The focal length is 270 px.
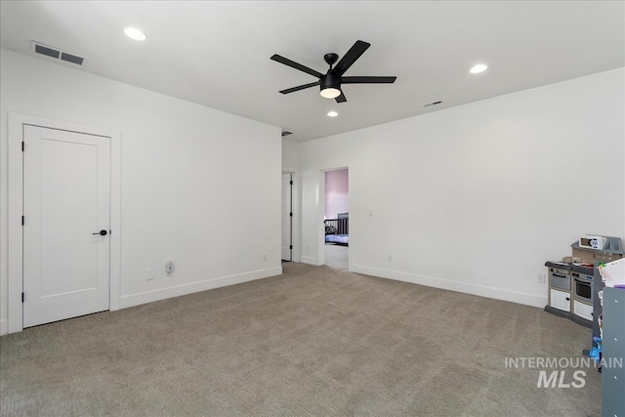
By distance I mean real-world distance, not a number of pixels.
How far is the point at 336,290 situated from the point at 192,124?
338 centimetres

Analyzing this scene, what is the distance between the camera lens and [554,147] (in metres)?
3.43

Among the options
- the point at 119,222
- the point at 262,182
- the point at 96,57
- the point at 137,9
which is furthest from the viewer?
the point at 262,182

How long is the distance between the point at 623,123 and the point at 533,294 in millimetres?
2216

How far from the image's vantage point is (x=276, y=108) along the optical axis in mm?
4293

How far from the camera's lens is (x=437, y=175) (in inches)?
175

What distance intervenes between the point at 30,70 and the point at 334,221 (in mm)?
9357

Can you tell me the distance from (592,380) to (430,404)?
1.33 meters

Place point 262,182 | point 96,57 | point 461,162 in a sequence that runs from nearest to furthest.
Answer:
point 96,57, point 461,162, point 262,182

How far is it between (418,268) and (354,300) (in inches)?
59.3

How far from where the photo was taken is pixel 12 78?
2.78 metres

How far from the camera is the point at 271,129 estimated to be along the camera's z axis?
523cm

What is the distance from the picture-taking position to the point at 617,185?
10.0 ft

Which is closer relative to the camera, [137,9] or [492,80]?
[137,9]

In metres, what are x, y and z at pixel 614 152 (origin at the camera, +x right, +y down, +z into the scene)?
(3.43, -0.63, 3.08)

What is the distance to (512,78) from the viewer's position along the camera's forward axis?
10.7 feet

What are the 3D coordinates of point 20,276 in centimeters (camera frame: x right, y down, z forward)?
(-304, 71, 283)

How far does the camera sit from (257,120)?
4.93 metres

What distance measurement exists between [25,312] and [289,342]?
111 inches

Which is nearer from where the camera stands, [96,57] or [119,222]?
[96,57]

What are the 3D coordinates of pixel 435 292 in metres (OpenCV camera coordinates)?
(1.88, 1.29, 4.15)

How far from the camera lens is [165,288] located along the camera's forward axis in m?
3.83

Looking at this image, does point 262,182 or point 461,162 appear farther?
point 262,182
